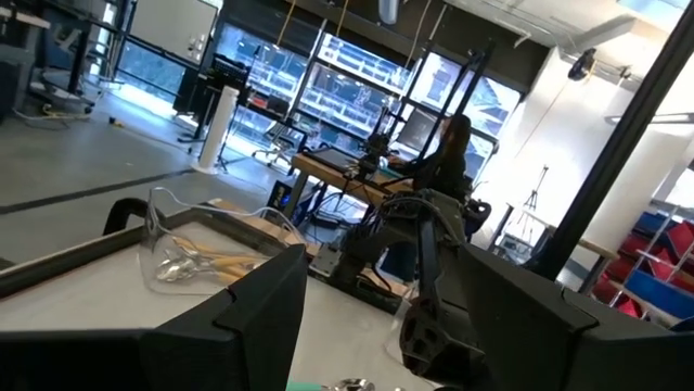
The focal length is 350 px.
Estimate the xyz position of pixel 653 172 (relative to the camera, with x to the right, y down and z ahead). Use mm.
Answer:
(3009, -265, 3452)

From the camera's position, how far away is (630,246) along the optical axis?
3.597m

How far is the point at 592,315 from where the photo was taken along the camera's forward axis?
6.2 cm

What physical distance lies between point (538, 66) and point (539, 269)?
447.2cm

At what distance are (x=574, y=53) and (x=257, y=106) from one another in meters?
3.599

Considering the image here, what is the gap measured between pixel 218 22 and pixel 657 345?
5255mm

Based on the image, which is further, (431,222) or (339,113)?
(339,113)

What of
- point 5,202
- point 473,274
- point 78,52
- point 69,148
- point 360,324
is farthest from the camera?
point 78,52

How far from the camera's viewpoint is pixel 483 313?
9.0 cm

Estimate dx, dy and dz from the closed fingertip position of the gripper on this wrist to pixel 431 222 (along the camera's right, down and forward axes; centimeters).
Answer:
(7.5, 0.6, 26.3)

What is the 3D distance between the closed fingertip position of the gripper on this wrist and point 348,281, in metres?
0.668

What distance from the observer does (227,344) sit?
2.12 inches

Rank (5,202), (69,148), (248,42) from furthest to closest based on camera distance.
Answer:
(248,42) → (69,148) → (5,202)

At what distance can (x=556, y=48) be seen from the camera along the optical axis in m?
4.062

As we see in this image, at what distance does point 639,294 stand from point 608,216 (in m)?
0.781

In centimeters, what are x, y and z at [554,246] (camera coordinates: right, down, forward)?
(40.2, 9.3, 68.7)

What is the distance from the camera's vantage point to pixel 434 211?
1.251 ft

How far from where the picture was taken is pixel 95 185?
236.0cm

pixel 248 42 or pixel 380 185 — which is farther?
pixel 248 42

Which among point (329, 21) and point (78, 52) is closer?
point (78, 52)

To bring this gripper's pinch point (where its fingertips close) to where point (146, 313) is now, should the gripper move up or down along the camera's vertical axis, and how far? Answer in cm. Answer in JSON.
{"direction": "down", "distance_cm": 13.3}

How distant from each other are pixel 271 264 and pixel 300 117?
4633 millimetres

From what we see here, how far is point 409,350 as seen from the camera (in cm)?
26.0

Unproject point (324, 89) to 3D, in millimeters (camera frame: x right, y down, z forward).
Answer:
(-334, -1407, 4526)

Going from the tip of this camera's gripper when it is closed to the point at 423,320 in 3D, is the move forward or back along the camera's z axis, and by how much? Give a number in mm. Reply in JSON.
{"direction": "forward", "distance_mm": 149}

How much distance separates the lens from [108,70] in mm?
4331

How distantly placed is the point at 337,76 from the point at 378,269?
4.048 m
